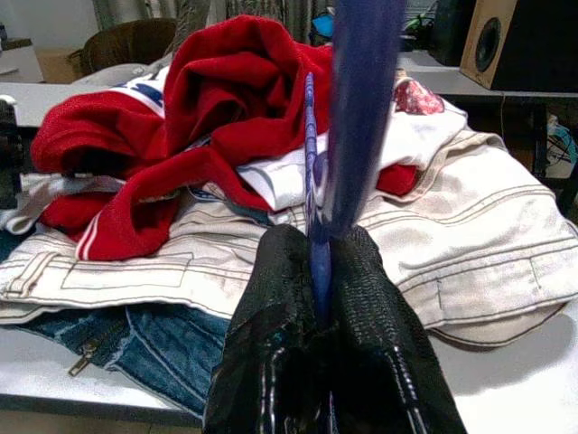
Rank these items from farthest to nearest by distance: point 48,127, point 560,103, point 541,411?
point 560,103 > point 48,127 > point 541,411

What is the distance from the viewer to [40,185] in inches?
10.45

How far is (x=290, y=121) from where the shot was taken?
0.230m

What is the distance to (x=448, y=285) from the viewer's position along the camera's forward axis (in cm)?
20.1

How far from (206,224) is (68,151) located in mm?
103

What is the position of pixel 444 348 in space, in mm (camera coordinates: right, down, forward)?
(96, 82, 223)

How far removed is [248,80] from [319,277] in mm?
197

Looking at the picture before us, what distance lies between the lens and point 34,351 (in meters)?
0.223

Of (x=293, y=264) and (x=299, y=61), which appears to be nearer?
(x=293, y=264)

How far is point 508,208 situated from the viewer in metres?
0.217

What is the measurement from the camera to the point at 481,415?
7.57 inches

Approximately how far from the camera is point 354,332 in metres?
0.058

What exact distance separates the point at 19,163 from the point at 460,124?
0.315 metres

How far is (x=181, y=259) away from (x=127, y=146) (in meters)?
0.093

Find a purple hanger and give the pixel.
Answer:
[357,118]

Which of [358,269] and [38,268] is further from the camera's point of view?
[38,268]

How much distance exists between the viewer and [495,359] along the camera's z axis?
21.6 cm

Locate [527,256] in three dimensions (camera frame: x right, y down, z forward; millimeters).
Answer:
(130, 22, 196)
